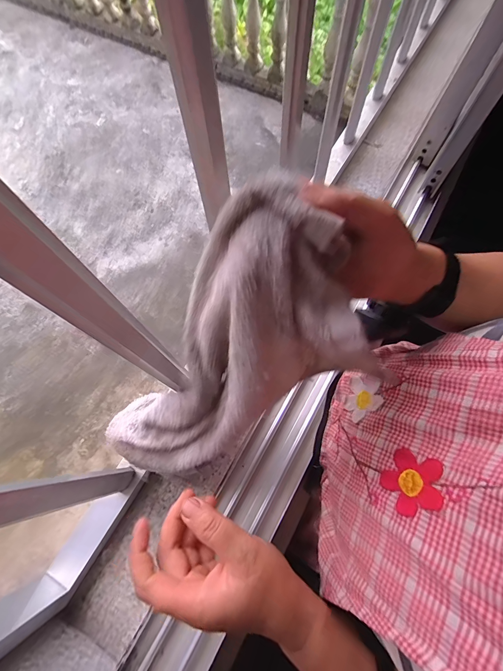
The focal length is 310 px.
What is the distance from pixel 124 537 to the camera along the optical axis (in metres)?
0.368

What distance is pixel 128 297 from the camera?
1.735 m

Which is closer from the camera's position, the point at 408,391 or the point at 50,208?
the point at 408,391

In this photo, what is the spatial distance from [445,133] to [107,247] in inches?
70.95

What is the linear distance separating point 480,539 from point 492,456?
0.159 ft

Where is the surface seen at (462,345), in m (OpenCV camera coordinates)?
(0.171, 0.008, 0.251)

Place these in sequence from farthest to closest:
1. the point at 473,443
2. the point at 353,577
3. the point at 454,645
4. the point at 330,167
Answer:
the point at 330,167
the point at 353,577
the point at 473,443
the point at 454,645

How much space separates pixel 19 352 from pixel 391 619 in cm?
188.8

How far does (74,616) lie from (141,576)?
211 mm

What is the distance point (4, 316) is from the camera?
5.555 feet

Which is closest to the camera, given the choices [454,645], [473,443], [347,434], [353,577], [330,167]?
[454,645]

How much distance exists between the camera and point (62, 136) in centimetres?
204.0

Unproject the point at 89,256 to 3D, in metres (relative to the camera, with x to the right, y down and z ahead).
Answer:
(-0.974, -0.472, 1.859)

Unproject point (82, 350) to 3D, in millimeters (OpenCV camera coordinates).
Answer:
(-885, 79, 1625)

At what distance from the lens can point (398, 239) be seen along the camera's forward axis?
20.9 cm

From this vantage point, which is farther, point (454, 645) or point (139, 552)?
point (139, 552)

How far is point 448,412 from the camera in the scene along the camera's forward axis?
0.223 meters

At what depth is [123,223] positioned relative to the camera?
188.6 cm

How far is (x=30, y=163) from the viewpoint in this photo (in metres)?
2.041

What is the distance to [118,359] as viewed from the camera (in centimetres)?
161.1

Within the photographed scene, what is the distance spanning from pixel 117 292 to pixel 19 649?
1656mm

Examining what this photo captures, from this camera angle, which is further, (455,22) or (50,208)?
(50,208)

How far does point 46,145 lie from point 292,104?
8.187 feet
